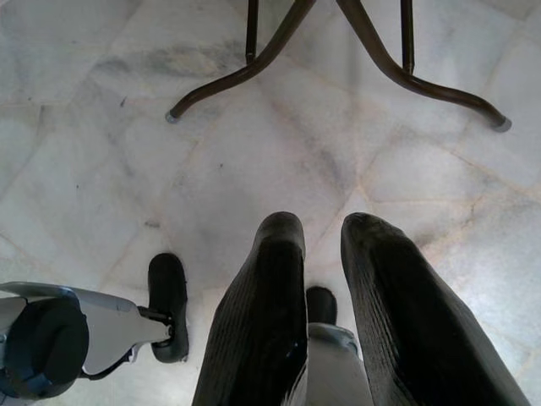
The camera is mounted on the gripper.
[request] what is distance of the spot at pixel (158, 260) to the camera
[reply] 25.9 inches
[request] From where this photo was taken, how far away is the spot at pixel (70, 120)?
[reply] 29.7 inches
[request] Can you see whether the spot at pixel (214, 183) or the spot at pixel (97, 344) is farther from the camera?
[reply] the spot at pixel (214, 183)
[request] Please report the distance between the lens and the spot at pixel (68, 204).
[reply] 28.3 inches
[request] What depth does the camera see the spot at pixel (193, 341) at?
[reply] 25.4 inches
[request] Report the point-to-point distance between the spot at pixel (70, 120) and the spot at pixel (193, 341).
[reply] 21.4 inches
